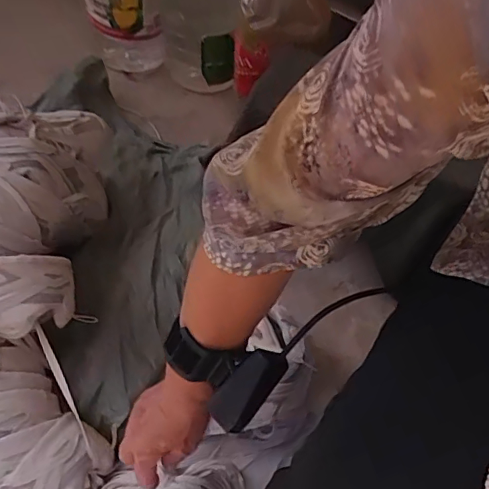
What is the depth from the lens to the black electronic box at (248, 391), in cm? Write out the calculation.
Edges: (282, 352), (223, 430)
True span across the line of sight ≈ 7.9 cm
Apparent span = √((282 − 223)² + (430 − 352)²) = 98 px
Focal length ≈ 510 px
Distance from the camera = focal length × true span / apparent span = 510 × 7.9 / 98 = 41.1 cm
